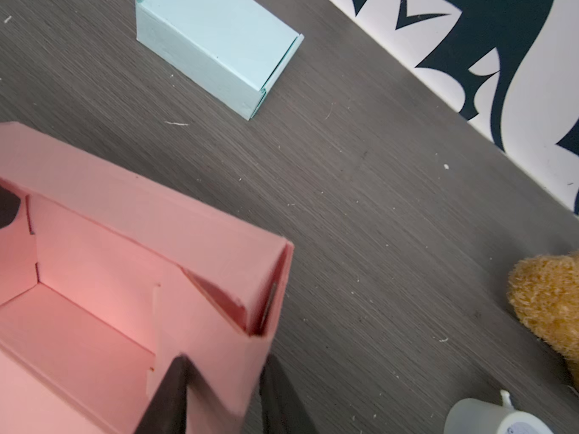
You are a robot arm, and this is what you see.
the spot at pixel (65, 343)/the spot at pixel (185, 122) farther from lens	The spot at pixel (185, 122).
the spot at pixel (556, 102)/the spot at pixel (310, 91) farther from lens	The spot at pixel (556, 102).
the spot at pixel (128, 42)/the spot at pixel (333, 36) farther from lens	The spot at pixel (333, 36).
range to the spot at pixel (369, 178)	36 centimeters.
